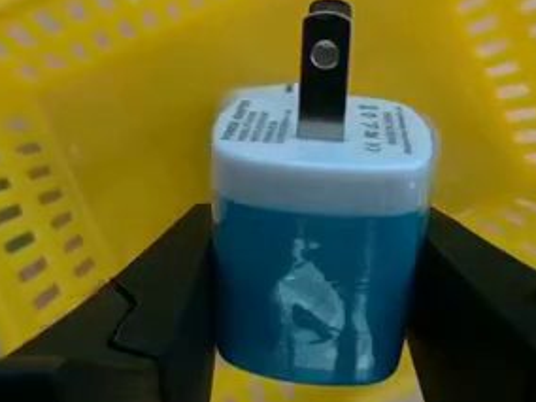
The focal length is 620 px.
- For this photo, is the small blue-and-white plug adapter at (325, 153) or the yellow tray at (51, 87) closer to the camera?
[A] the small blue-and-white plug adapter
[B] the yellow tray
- A
